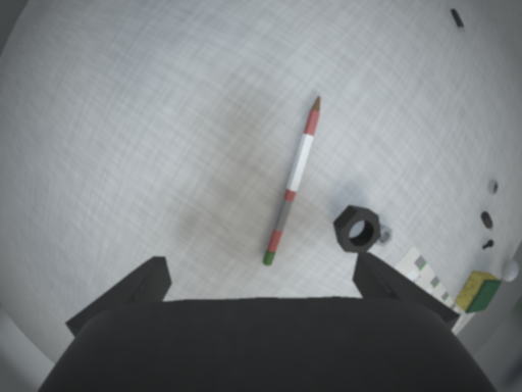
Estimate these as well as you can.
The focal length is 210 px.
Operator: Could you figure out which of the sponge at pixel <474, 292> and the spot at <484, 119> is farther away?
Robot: It would be the sponge at pixel <474, 292>.
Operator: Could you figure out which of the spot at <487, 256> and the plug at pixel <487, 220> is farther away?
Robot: It would be the spot at <487, 256>.
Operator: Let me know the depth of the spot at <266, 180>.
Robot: I'd estimate 14.7 centimetres.
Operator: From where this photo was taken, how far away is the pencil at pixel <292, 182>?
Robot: Maybe 14.1 centimetres.
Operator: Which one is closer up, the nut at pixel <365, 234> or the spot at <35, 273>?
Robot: The nut at pixel <365, 234>.
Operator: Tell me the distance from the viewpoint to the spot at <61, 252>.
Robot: Approximately 16.4 centimetres.
